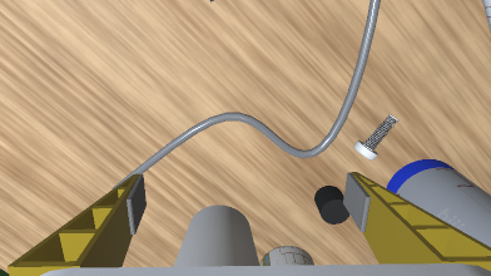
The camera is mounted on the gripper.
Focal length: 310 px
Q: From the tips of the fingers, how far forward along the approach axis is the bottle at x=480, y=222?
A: 3.1 centimetres.
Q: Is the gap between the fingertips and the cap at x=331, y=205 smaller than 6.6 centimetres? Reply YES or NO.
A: NO.
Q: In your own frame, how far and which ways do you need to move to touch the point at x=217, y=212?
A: Left 1.6 centimetres, then down 8.9 centimetres, then forward 10.3 centimetres.
